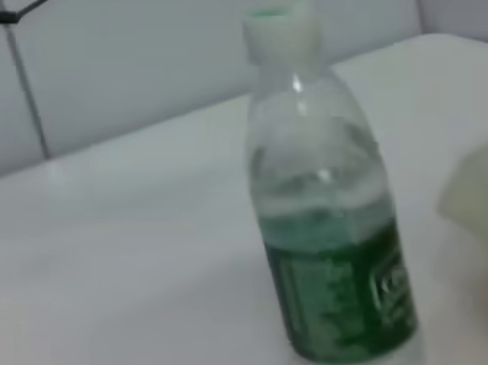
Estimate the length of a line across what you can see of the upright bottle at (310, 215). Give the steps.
True size ≈ 5.7 cm
Edges: (260, 228), (391, 195)
Size in pixels = sqrt((391 - 260)^2 + (228 - 195)^2) = 135 px
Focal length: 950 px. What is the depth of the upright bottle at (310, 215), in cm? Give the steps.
Distance = focal length * true size / size in pixels = 950 * 5.7 / 135 = 40.1 cm
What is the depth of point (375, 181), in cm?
40.1
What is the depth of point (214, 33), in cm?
90.9
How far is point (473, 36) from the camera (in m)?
0.910
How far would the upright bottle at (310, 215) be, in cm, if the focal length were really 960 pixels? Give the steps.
Distance = focal length * true size / size in pixels = 960 * 5.7 / 135 = 40.5 cm
